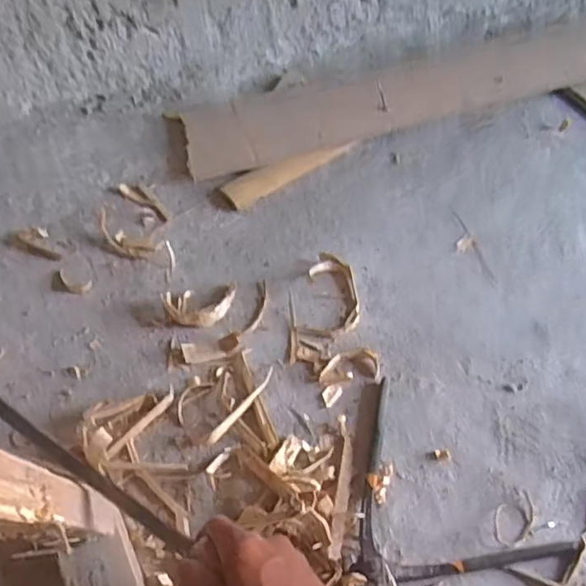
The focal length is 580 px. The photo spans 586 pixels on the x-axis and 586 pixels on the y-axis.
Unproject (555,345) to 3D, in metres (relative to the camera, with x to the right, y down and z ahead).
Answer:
(0.297, 0.060, 0.623)

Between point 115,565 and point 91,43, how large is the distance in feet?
2.033

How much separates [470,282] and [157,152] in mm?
430

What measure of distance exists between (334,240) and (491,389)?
261 millimetres

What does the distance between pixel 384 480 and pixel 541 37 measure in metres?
0.730

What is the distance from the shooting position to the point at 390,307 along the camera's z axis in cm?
66.1

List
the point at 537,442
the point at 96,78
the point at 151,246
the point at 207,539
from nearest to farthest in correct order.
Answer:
the point at 207,539
the point at 537,442
the point at 151,246
the point at 96,78

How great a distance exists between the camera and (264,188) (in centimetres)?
75.7

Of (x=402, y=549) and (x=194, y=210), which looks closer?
(x=402, y=549)

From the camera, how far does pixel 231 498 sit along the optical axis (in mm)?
545

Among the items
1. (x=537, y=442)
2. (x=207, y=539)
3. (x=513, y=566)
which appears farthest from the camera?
(x=537, y=442)

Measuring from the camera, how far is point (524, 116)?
82.5 cm

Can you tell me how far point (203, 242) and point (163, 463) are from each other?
0.276 metres

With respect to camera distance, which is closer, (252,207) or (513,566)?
(513,566)

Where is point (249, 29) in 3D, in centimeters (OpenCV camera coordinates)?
(-5.1, -33.7, 84.0)

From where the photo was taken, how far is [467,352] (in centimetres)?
62.3

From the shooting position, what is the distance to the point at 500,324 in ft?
2.115

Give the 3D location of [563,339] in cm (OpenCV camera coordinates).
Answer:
(30.8, 5.4, 62.7)

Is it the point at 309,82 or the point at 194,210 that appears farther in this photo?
the point at 309,82

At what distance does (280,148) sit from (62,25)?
28.1cm

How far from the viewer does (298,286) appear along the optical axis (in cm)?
67.7

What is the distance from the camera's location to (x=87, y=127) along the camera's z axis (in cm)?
82.6

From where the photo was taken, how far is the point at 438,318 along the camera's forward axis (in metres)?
0.651
